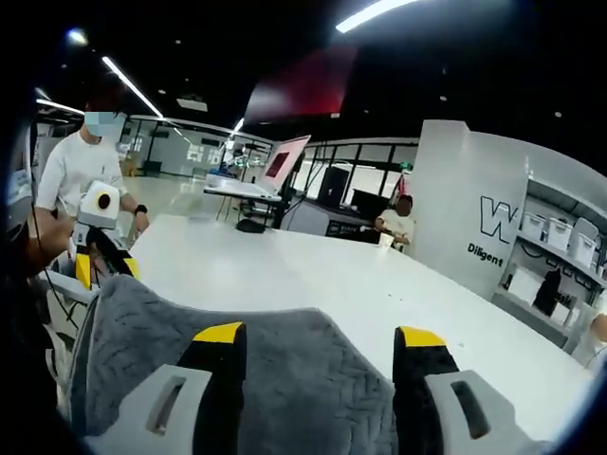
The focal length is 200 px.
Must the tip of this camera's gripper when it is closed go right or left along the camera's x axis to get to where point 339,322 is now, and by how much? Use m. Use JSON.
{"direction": "right", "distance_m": 0.030}

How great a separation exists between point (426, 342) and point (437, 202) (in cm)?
251.7

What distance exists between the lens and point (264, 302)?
32.3 cm

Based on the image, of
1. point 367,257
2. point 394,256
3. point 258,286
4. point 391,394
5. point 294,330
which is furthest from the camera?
point 394,256

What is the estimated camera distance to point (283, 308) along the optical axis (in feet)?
1.045

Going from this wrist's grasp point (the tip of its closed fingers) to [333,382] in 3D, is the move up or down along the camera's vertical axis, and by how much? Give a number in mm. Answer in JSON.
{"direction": "down", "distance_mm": 102}

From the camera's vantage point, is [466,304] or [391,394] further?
[466,304]

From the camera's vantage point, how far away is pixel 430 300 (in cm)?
45.9

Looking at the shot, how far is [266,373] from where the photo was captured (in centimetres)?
17.0

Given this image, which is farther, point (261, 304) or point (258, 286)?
point (258, 286)

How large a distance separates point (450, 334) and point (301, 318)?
29.5 centimetres

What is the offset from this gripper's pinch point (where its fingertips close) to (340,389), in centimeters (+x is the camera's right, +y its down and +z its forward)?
(1.7, 10.5, 3.8)

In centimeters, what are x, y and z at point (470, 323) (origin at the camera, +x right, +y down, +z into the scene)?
(37.4, 20.7, 33.5)

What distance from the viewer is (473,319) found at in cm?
35.4

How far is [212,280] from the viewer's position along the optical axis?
14.04 inches

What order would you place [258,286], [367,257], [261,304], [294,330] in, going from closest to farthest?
[294,330], [261,304], [258,286], [367,257]

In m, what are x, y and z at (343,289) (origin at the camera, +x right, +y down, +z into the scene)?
(0.070, 0.125, 0.459)

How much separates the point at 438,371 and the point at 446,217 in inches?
97.57

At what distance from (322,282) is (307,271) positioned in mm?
74

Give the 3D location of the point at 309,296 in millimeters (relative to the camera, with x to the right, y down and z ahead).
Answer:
(-9, 119, 390)

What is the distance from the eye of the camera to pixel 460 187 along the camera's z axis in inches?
73.79

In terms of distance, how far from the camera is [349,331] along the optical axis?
0.940 feet

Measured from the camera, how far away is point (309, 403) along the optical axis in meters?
0.141

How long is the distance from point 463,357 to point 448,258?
2.167 meters

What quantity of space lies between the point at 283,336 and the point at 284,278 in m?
0.221

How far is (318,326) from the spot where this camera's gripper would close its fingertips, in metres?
0.172
